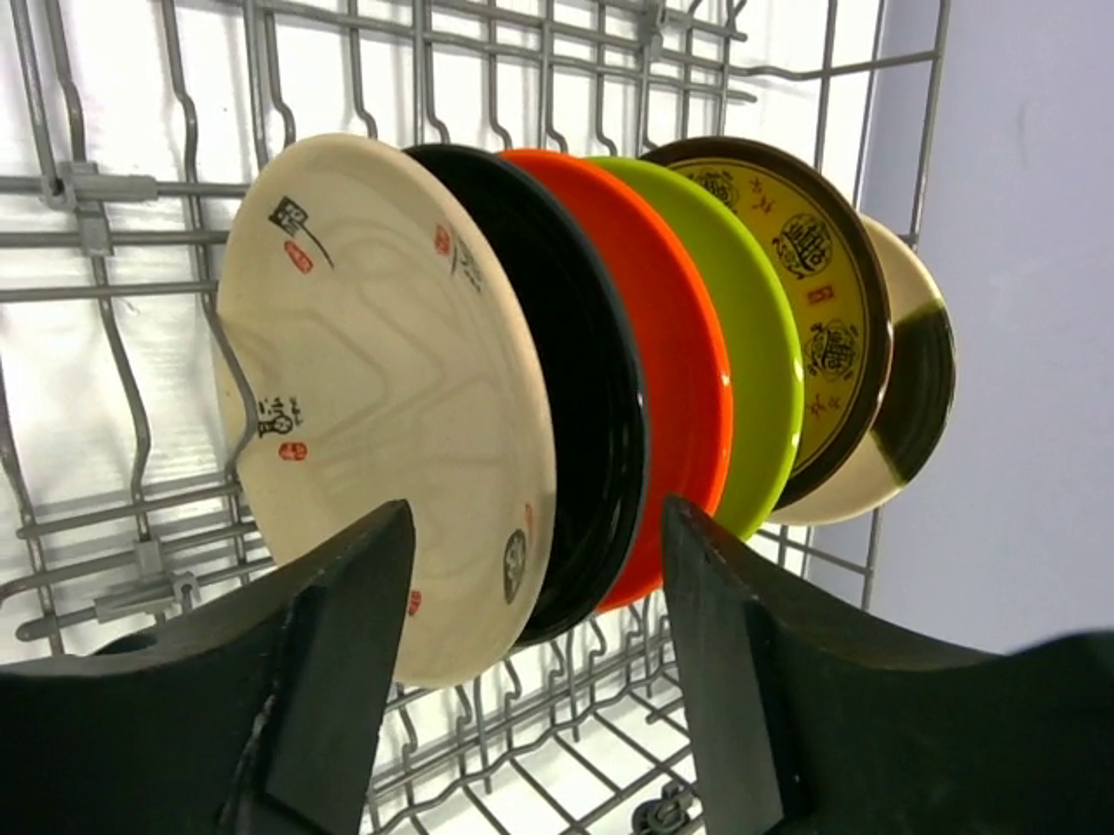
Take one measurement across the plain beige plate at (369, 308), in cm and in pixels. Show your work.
True size ≈ 14.5 cm
Edge pixels: (305, 141), (468, 679)
Size in pixels = √((468 - 305)² + (679 - 141)²) = 562 px
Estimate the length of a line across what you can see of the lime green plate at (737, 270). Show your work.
True size ≈ 10.4 cm
Edge pixels: (668, 169), (781, 493)
Size in pixels = √((781 - 668)² + (493 - 169)²) = 343 px
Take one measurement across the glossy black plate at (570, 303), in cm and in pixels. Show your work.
True size ≈ 11.4 cm
Edge pixels: (501, 159), (601, 601)
Size in pixels = √((601 - 501)² + (601 - 159)²) = 453 px
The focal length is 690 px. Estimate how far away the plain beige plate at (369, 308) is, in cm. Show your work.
Depth = focal length · true size / size in pixels = 690 · 14.5 / 562 = 17.8 cm
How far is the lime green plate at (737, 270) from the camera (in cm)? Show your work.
Depth = focal length · true size / size in pixels = 690 · 10.4 / 343 = 20.9 cm
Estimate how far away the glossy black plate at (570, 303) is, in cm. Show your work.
Depth = focal length · true size / size in pixels = 690 · 11.4 / 453 = 17.4 cm
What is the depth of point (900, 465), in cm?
28.8
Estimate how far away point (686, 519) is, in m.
0.125
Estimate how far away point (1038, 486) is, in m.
0.462
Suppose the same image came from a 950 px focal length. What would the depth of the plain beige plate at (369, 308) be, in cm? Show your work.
Depth = focal length · true size / size in pixels = 950 · 14.5 / 562 = 24.5 cm
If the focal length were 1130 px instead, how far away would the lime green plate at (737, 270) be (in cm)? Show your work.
Depth = focal length · true size / size in pixels = 1130 · 10.4 / 343 = 34.3 cm
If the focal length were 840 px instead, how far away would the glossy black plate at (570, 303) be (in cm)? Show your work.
Depth = focal length · true size / size in pixels = 840 · 11.4 / 453 = 21.1 cm
